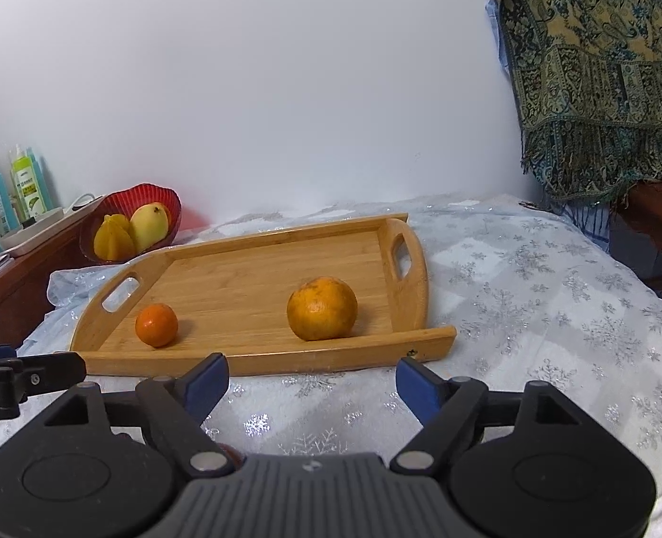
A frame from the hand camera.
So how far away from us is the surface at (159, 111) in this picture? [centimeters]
64.0 centimeters
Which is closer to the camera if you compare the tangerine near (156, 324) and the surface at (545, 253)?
The tangerine near (156, 324)
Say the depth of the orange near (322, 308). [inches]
9.7 inches
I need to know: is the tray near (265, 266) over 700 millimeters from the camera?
No
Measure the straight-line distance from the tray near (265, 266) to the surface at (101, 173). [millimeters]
597 millimeters
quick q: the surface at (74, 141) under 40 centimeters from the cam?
No
